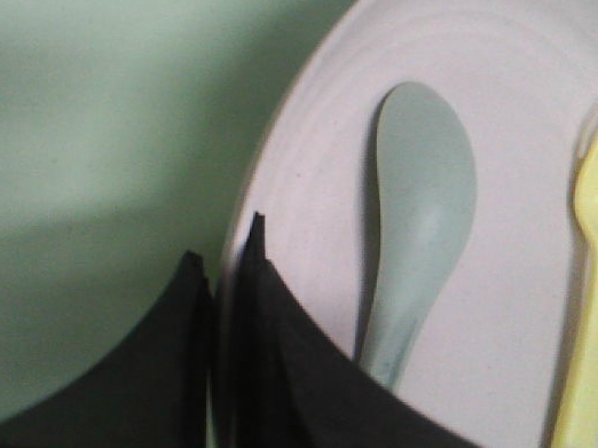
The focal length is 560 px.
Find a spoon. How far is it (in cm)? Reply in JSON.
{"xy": [426, 167], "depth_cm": 18.3}
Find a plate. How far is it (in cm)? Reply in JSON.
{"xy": [485, 21], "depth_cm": 18.8}
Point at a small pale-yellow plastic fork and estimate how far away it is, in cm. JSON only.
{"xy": [576, 427], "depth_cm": 21.6}
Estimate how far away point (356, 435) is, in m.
0.061
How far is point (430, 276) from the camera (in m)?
0.182
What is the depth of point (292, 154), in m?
0.157
